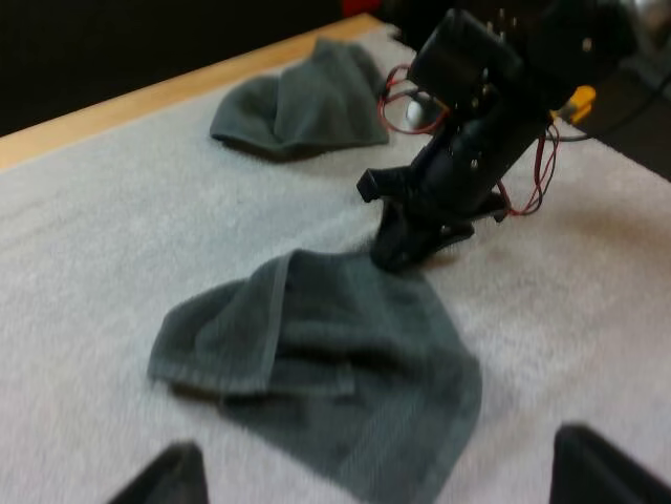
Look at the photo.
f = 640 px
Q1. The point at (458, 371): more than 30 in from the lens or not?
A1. No

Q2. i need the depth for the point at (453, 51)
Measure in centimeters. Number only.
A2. 39.4

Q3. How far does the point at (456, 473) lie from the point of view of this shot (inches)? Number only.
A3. 16.7

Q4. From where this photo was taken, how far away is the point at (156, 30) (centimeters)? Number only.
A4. 91.5

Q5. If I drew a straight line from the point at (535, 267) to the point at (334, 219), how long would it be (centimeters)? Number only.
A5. 18.1

